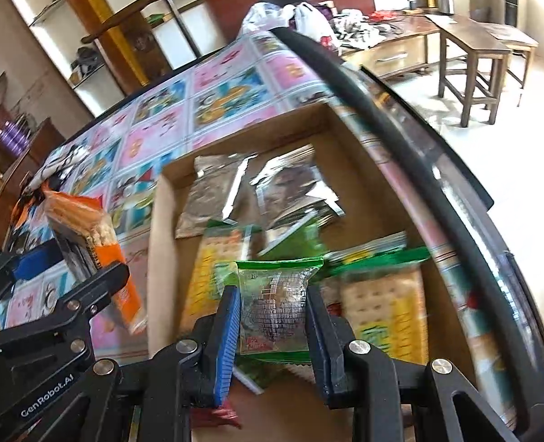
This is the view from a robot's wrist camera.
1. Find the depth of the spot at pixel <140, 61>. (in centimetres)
94.8 centimeters from the camera.
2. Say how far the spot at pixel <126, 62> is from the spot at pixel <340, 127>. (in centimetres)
It comes to 152.6 centimeters.
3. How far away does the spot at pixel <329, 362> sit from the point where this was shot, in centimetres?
Approximately 7.2 centimeters.
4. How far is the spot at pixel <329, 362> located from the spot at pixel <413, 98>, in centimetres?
They're about 170.3 centimeters apart.
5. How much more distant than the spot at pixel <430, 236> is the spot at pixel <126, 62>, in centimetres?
Around 101.9 centimeters deeper.
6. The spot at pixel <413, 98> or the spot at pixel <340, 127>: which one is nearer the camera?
Pretty sure it's the spot at pixel <340, 127>.
